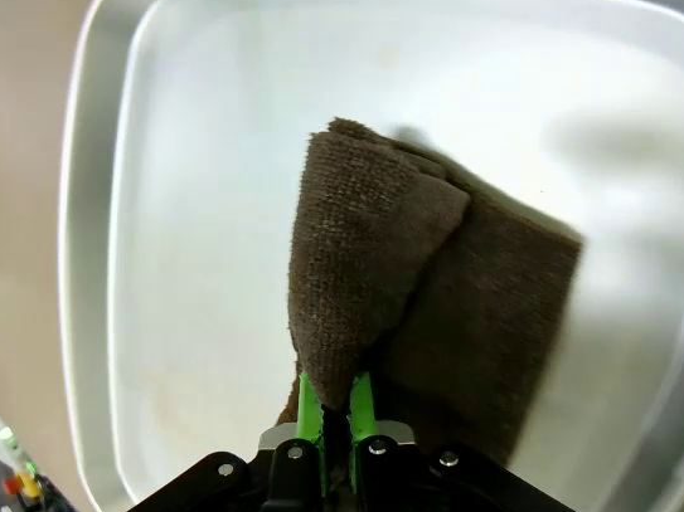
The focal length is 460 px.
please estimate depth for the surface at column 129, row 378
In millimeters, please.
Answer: 247
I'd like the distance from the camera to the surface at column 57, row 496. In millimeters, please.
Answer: 696
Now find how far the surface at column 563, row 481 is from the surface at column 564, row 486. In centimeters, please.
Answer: 0.2
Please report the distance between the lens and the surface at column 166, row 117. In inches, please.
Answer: 7.9
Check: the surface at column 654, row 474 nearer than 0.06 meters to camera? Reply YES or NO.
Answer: NO.
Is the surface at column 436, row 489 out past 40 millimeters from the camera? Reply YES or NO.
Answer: YES.
